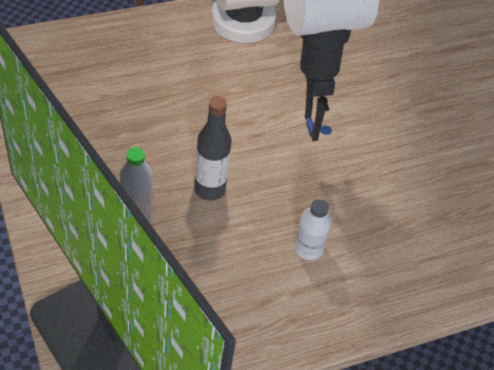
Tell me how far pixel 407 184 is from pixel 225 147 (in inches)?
15.43

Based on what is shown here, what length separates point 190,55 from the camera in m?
1.802

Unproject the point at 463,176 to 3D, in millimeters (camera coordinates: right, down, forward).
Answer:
(425, -16, 1660)

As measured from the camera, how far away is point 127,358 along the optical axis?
134.4 centimetres

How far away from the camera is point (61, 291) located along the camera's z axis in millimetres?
1407

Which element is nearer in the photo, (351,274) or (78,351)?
(78,351)

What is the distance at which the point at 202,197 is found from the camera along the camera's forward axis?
5.131 ft

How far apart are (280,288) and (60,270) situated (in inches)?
14.89

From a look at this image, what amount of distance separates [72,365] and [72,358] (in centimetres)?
1.3

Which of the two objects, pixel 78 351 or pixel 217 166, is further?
pixel 217 166

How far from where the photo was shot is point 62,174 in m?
1.148

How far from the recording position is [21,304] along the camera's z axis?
2.299 metres

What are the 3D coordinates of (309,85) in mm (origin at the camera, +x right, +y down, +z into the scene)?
(105, -167, 1425)

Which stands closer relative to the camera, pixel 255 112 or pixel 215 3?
pixel 255 112

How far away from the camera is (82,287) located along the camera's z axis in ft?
4.645

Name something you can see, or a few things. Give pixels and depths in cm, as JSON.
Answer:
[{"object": "monitor", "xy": [100, 247], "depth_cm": 113.4}]

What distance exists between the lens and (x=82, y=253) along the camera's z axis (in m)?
1.242

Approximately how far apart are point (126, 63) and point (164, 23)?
15.0 cm
